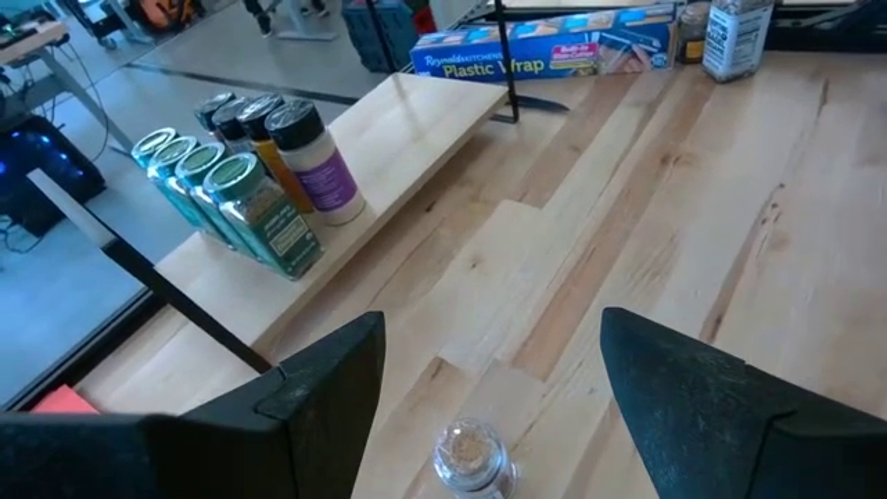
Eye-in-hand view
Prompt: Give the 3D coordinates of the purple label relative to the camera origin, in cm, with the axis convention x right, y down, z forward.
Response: [-10.6, -6.4, 39.9]

